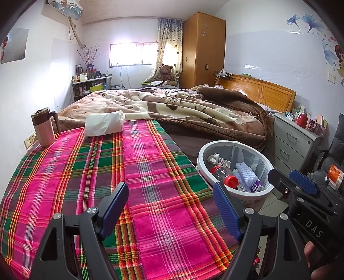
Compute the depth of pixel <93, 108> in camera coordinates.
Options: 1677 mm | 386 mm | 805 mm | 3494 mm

805 mm

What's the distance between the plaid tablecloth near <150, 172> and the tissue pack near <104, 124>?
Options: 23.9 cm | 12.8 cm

23.9 cm

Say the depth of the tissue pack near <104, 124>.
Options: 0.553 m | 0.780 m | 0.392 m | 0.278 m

0.392 m

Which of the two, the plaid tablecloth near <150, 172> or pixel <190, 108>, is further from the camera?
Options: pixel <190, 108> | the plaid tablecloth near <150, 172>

pixel <190, 108>

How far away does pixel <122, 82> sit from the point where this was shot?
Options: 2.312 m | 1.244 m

2.312 m

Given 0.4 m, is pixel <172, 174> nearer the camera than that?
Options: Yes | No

Yes

